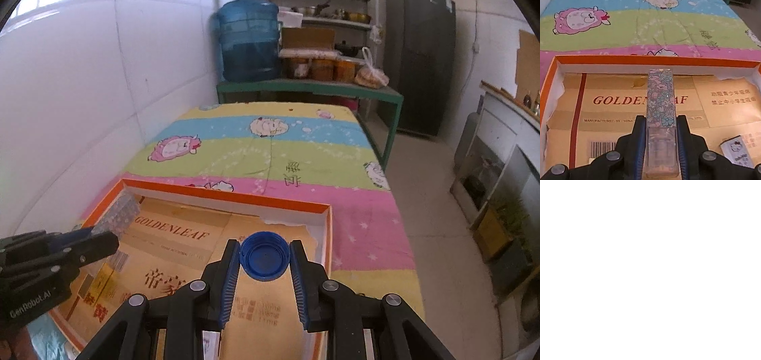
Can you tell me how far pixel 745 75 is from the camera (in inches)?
10.13

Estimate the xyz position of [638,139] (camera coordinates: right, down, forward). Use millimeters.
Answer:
(-7, 27, 98)

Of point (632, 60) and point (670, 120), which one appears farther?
point (632, 60)

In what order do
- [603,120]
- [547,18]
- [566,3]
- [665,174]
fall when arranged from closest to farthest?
[665,174], [603,120], [547,18], [566,3]

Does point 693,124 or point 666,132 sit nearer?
point 666,132

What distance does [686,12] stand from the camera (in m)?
0.38

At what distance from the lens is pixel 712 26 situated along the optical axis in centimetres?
35.8

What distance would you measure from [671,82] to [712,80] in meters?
0.14

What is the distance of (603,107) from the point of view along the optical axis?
0.20m

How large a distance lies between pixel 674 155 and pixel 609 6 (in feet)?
1.19

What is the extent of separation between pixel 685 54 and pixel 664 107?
0.594ft

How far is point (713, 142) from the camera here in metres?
0.19

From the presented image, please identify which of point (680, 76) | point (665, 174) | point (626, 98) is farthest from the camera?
point (680, 76)

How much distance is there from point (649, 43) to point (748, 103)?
182 millimetres

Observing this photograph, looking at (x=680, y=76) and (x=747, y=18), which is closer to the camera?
(x=680, y=76)

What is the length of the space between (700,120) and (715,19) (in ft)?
0.94

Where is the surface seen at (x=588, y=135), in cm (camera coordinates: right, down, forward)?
(-6.5, 4.8, 17.8)

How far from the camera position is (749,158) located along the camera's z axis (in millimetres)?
166

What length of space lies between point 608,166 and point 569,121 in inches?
5.17

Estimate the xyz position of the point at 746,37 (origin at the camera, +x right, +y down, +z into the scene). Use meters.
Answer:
(0.213, -0.113, 0.353)

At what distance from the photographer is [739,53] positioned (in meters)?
0.31

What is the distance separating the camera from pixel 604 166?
76 millimetres

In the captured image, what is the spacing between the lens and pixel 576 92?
0.21 metres
